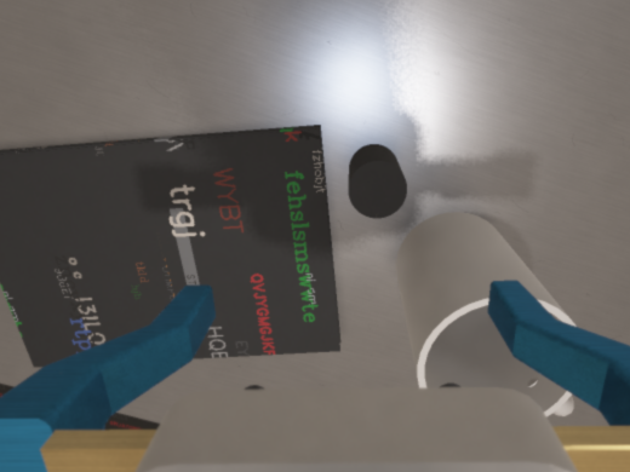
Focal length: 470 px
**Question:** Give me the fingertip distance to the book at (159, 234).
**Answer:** 17.0 cm away.

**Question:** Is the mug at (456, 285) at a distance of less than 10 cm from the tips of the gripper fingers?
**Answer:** Yes.

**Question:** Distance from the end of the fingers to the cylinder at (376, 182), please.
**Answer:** The fingertips are 9.0 cm from the cylinder at (376, 182).

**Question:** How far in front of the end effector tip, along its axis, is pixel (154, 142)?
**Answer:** Looks like 12.4 cm.

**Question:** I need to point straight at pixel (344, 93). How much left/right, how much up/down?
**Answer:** 0.3 cm left and 5.9 cm up.

